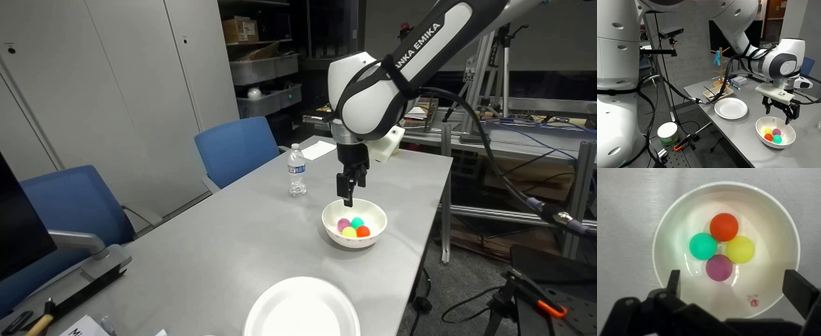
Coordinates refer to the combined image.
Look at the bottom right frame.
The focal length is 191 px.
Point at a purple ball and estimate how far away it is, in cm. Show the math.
Position in the image: (718, 268)
Edges: (709, 277), (729, 258)
Apparent size = sqrt((729 - 709)**2 + (277 - 258)**2) = 28 px
True size ~ 3.9 cm
Distance from the camera = focal length * true size / apparent size = 191 * 3.9 / 28 = 26.6 cm
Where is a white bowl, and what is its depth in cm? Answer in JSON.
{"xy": [769, 282], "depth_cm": 25.0}
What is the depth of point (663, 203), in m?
0.295
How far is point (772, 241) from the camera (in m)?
0.253
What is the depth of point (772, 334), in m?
0.087
